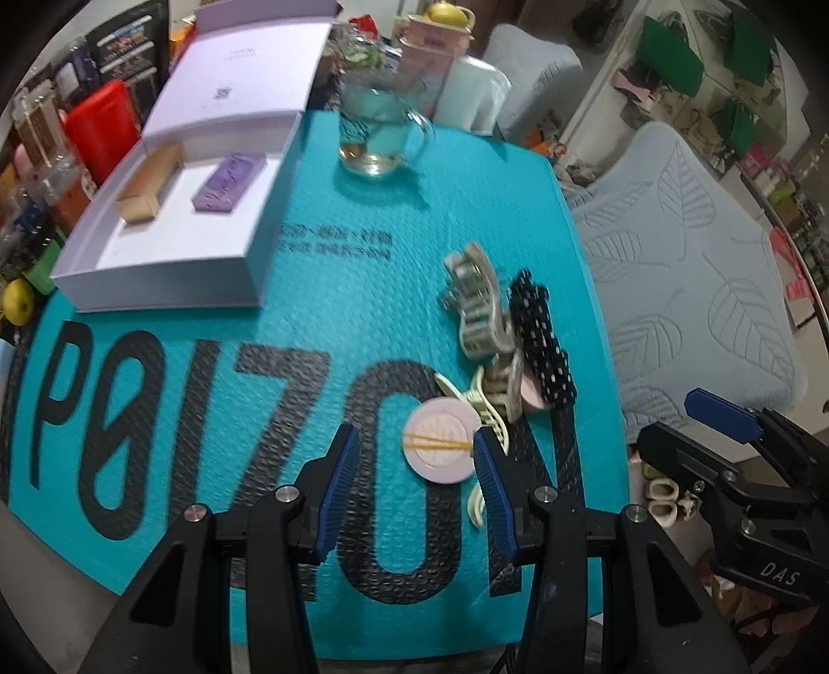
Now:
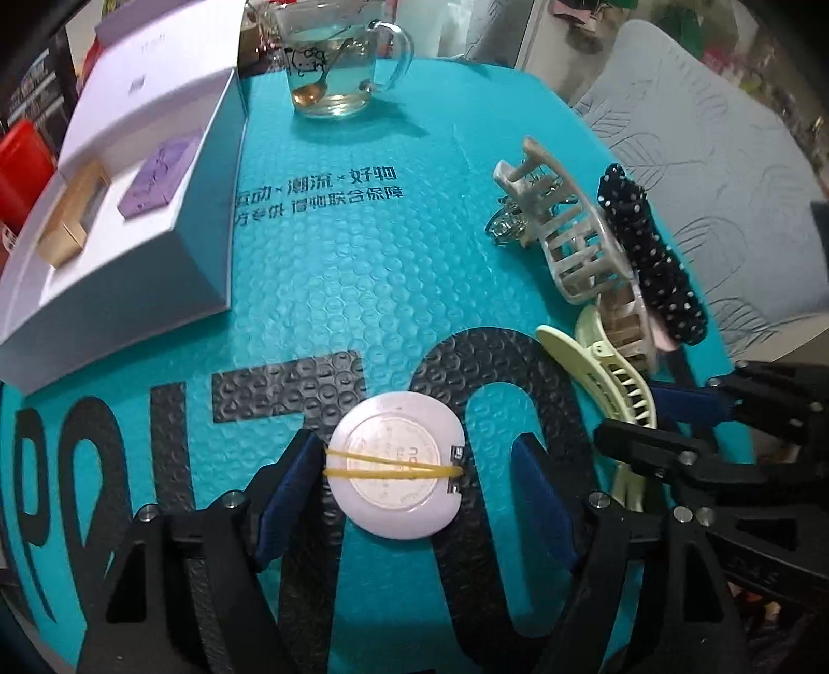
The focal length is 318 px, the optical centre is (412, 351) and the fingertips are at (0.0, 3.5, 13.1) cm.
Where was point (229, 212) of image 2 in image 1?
[273, 236]
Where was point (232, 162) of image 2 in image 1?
[284, 198]
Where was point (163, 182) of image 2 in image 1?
[230, 193]
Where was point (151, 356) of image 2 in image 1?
[201, 319]
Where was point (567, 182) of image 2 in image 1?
[485, 278]
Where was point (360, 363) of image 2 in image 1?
[329, 361]
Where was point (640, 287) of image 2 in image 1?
[521, 358]
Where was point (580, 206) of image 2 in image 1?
[489, 295]
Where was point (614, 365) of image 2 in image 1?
[481, 408]
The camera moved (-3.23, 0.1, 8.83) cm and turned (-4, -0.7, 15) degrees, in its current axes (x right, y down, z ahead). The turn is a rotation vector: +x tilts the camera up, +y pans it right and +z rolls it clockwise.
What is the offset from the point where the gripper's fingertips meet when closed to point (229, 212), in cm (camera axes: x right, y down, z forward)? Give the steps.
Match in image 1: (273, 236)
Lens distortion: too large to triangulate
Estimated depth ≈ 14.9 cm
Right of the camera ≈ -10.6 cm
Down from the camera ≈ -8.0 cm
From the fingertips = (right, down, depth) - fingertips = (-10.6, -8.0, 14.9) - (0.0, 3.5, 13.1) = (-10.6, -11.5, 1.8) cm
Between the fingers? no
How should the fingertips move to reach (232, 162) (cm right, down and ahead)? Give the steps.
Match in image 1: (284, 198)
Lens distortion: too large to triangulate
Estimated depth ≈ 16.0 cm
Right of the camera ≈ -12.1 cm
Down from the camera ≈ -12.6 cm
From the fingertips = (right, down, depth) - fingertips = (-12.1, -12.6, 16.0) - (0.0, 3.5, 13.1) = (-12.1, -16.1, 2.9) cm
Between the fingers? no
